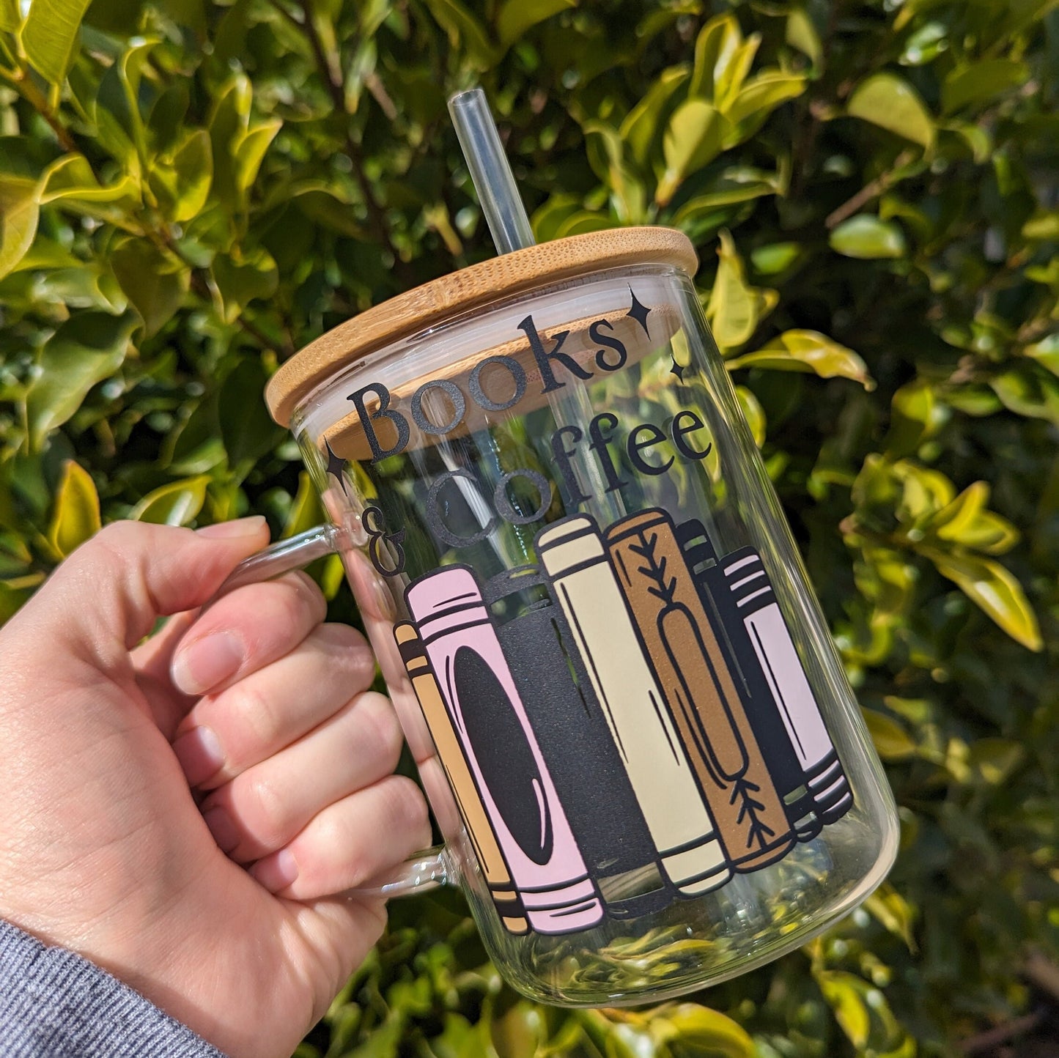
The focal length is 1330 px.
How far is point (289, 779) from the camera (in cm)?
30.6
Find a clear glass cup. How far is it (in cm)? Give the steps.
Position in the image: (593, 634)
Endpoints: (456, 301), (731, 974)
Size in pixels = √((731 − 456)² + (974 − 301)²) = 727 px
Actual size ≈ 13.4 cm
Distance = focal length × actual size ÷ size in pixels = 1330 × 13.4 ÷ 727 = 24.5 cm
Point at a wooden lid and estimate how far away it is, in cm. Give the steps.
Position in the image: (468, 297)
Endpoints: (264, 390), (678, 231)
Size in pixels = √((678 − 264)² + (390 − 231)²) = 443 px
Actual size ≈ 7.9 cm
Distance = focal length × actual size ÷ size in pixels = 1330 × 7.9 ÷ 443 = 23.7 cm
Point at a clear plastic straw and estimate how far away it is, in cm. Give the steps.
Position in the image: (489, 171)
Endpoints: (462, 92), (517, 249)
Size in pixels = √((517 − 462)² + (249 − 92)²) = 166 px
Actual size ≈ 3.3 cm
Distance = focal length × actual size ÷ size in pixels = 1330 × 3.3 ÷ 166 = 26.4 cm
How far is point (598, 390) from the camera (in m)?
0.24
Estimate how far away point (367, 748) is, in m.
0.32
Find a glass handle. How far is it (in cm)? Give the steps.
Position in the image: (293, 559)
Endpoints: (281, 540), (421, 889)
Size in pixels = √((421 − 281)² + (889 − 540)²) = 376 px
Actual size ≈ 8.3 cm
Distance = focal length × actual size ÷ size in pixels = 1330 × 8.3 ÷ 376 = 29.4 cm
